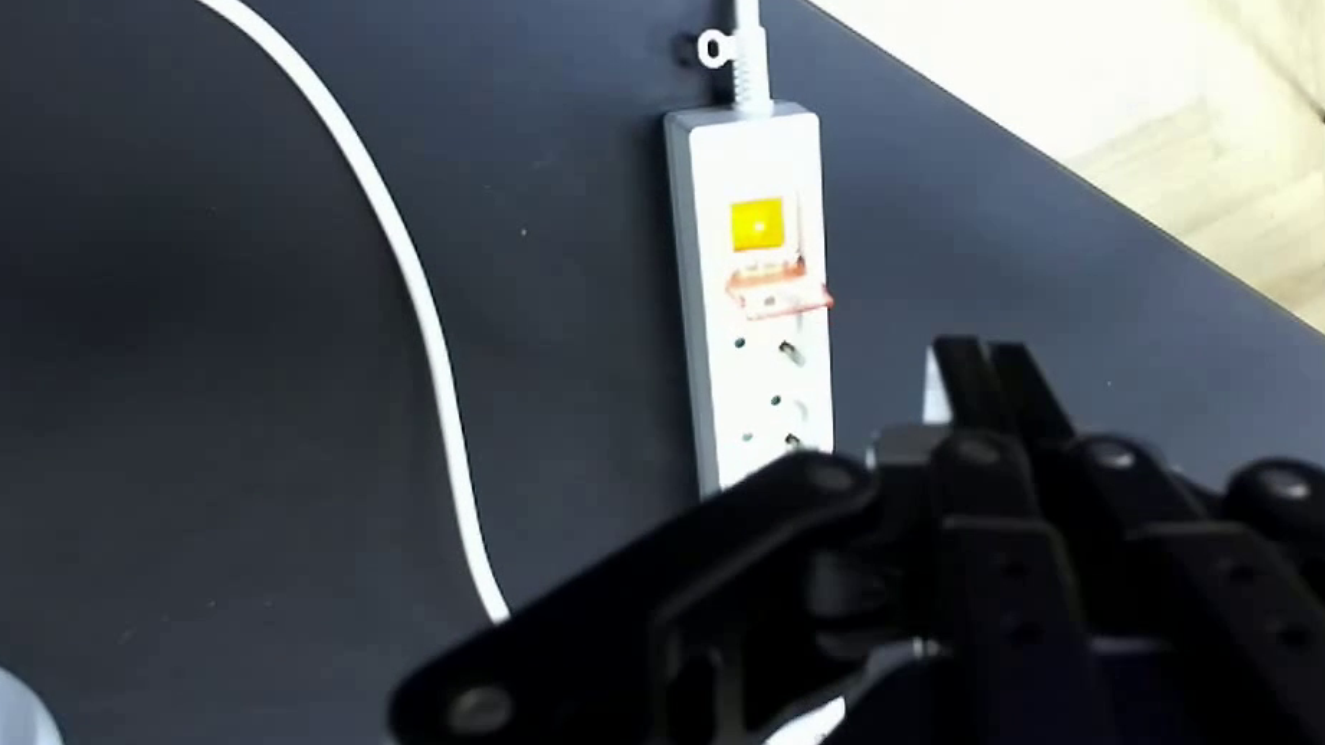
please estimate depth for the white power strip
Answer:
38.4 cm.
